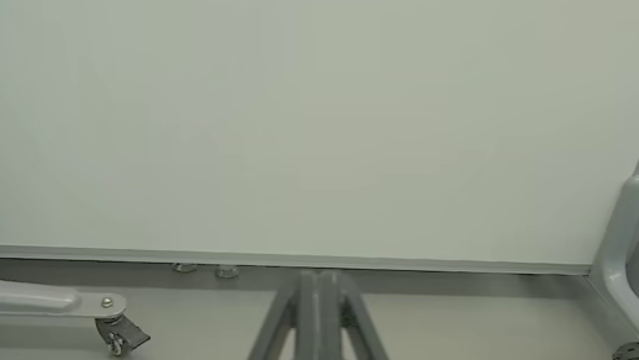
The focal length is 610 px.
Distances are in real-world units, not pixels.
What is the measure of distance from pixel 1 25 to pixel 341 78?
1.317ft

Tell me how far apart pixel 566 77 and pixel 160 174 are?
0.545 m

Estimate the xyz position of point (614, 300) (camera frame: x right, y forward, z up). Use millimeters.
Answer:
(435, 884, -177)

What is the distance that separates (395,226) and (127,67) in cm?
41.9

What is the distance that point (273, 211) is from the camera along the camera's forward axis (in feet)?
2.777

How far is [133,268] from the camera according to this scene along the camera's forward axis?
942 mm

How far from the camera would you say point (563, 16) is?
782 mm

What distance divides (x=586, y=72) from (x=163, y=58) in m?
0.538

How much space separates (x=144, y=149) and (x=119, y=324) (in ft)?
0.746

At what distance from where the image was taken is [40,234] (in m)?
0.818

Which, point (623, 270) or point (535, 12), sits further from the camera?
point (623, 270)

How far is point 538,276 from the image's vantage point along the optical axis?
1.049 meters

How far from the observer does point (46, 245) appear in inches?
32.53

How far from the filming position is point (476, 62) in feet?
2.598

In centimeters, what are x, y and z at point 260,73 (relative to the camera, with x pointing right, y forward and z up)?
(-7.2, 76.4, 13.0)

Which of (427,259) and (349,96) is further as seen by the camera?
(427,259)

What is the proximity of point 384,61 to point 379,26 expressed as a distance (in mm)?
42

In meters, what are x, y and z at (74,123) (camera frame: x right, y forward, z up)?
(-0.306, 0.759, 0.070)

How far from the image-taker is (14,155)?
0.767 meters

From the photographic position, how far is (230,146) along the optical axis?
797 mm
